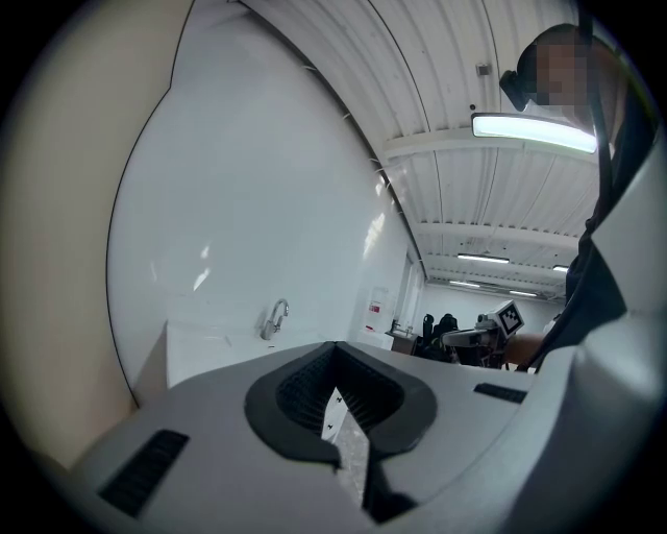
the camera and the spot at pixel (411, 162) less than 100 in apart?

Yes.

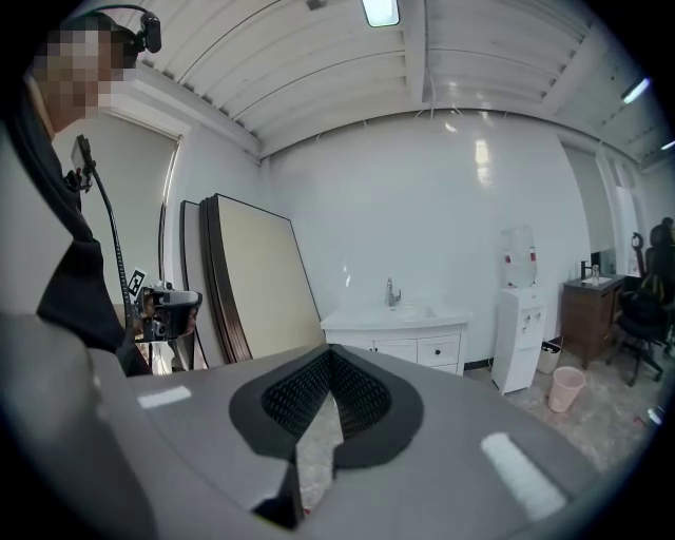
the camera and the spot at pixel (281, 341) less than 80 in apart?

Yes.

